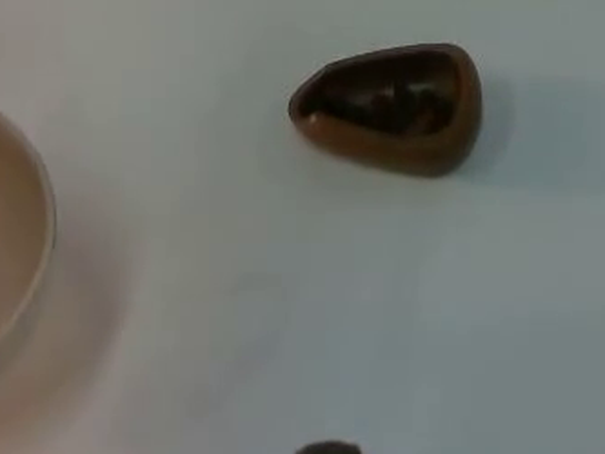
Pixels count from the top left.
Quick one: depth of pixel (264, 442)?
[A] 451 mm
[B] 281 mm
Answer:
[A]
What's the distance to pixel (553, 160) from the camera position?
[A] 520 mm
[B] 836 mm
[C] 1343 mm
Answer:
[A]
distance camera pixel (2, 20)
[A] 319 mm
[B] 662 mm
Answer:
[B]
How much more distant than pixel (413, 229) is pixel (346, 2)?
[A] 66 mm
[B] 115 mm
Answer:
[B]
